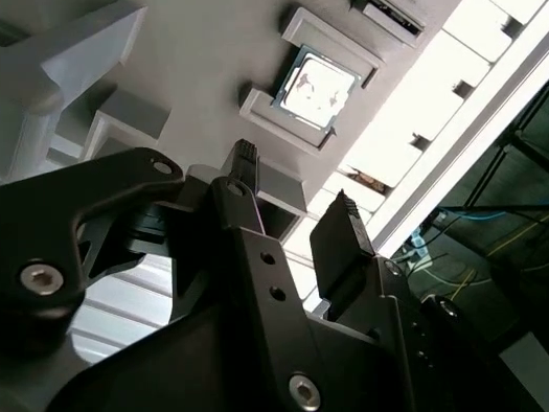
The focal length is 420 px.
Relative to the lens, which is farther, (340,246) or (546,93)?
(546,93)

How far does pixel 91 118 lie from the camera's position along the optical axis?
0.811 feet

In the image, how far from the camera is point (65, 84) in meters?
0.145

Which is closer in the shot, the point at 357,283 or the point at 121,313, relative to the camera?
the point at 357,283

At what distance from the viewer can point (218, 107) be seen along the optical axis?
0.813 ft

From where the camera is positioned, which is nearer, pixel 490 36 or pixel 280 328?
pixel 280 328

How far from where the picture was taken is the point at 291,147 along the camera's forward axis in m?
0.264

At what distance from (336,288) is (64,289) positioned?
0.297 ft

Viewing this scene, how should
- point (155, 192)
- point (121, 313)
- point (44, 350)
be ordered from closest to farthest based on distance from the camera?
1. point (44, 350)
2. point (155, 192)
3. point (121, 313)

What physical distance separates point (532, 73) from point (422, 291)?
4.393ft

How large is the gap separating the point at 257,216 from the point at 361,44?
6.37 inches

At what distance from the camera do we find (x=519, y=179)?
124.7 cm

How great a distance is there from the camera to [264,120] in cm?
24.1

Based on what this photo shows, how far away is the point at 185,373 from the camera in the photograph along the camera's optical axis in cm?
6.5

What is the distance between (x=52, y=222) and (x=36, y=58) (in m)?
0.066

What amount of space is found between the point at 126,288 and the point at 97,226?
0.258m

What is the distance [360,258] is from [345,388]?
60 millimetres

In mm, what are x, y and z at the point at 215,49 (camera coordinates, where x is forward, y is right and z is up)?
(231, -32, 86)

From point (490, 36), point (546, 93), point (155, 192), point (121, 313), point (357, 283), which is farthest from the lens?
point (546, 93)

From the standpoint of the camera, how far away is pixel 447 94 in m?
0.259

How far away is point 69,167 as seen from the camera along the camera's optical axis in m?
0.093

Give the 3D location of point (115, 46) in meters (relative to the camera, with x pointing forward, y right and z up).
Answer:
(0.200, -0.077, 0.077)

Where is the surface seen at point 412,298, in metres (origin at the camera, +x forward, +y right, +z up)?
(0.117, 0.039, -0.026)
